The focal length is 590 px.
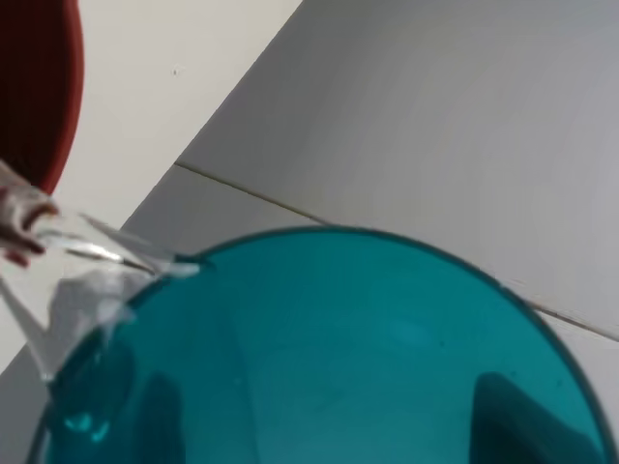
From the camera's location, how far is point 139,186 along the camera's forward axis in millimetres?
300

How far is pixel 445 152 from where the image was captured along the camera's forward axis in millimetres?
444

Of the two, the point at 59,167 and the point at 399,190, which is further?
the point at 399,190

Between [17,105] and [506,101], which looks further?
[506,101]

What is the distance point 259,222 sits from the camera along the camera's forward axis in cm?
42.2

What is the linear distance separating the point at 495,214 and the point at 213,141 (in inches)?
8.49

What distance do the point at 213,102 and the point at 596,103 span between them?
0.990 feet

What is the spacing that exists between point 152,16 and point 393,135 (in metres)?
0.235

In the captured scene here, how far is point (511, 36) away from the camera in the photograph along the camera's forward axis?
49.6 cm

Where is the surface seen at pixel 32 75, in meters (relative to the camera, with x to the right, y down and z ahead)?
(-0.060, -0.034, 0.127)

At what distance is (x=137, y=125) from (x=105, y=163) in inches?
0.95

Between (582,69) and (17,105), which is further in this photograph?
(582,69)

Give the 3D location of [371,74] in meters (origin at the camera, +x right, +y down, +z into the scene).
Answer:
(0.049, -0.130, 0.485)

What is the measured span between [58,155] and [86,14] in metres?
0.129

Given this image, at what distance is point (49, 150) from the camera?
0.408 feet

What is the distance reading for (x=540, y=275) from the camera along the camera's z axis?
0.399m

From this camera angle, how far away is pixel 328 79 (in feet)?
1.582

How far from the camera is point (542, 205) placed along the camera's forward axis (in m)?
0.419

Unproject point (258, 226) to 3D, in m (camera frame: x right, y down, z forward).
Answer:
(-0.038, -0.005, 0.420)

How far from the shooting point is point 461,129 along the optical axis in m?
0.454

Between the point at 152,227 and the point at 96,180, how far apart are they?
0.498ft
